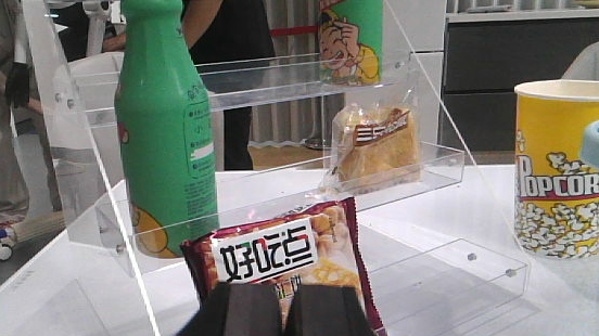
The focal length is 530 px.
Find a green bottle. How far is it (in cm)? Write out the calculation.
Pixel: (164, 128)
Opposite edges: (116, 114), (209, 104)
Apparent size = √((209 - 116)² + (114 - 104)²) = 94 px
Actual size ≈ 6.3 cm
Depth = focal length × actual size / apparent size = 530 × 6.3 / 94 = 35.5 cm
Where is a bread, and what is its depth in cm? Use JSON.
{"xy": [374, 147], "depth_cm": 47.2}
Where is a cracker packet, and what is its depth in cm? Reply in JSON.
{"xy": [283, 263], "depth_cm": 37.8}
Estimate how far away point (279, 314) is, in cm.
10.4
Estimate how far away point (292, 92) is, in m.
0.507
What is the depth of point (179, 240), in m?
0.382
